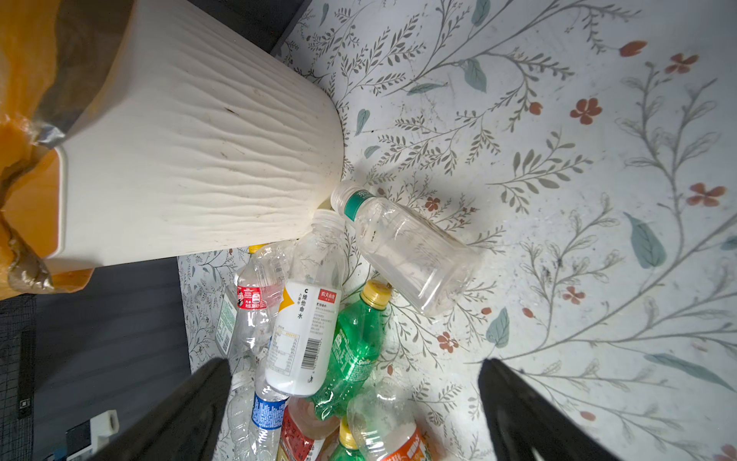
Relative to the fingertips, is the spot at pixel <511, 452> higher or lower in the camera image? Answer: Lower.
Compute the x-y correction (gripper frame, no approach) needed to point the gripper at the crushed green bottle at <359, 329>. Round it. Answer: Right 1 cm, then down 13 cm.
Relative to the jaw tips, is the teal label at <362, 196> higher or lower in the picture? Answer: Higher.
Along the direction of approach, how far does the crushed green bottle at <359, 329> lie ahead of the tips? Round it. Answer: 14 cm.
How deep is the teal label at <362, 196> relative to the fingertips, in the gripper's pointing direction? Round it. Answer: 19 cm.
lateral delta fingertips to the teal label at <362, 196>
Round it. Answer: Right 1 cm.
